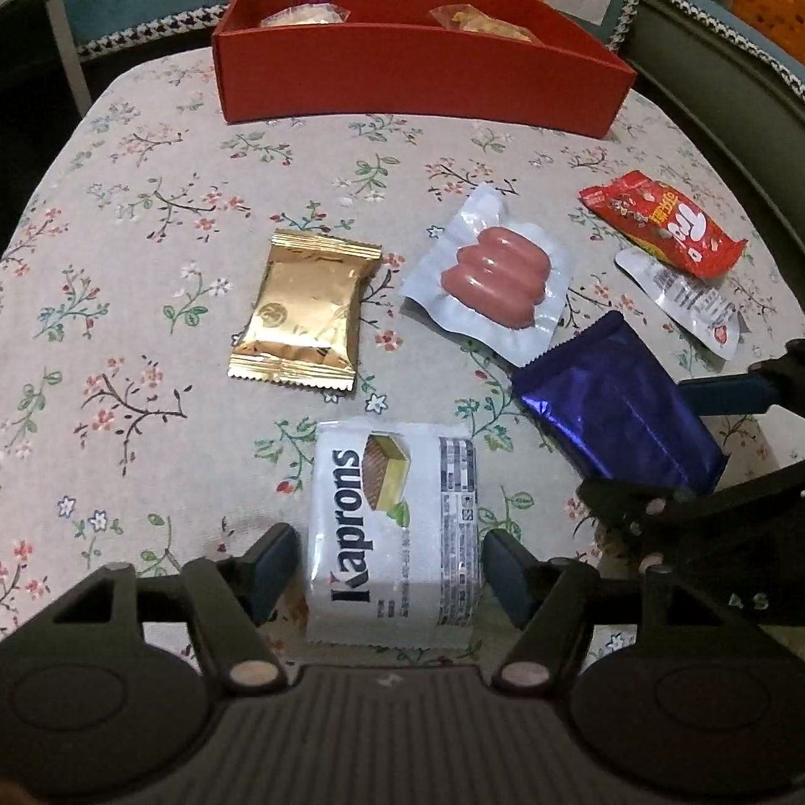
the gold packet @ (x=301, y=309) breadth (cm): 4.4
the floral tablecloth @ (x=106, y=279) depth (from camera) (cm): 19.4
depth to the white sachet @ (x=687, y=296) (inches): 8.3
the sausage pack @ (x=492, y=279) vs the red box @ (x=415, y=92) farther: red box
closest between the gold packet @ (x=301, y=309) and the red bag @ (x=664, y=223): gold packet
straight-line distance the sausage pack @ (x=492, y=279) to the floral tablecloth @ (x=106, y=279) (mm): 189
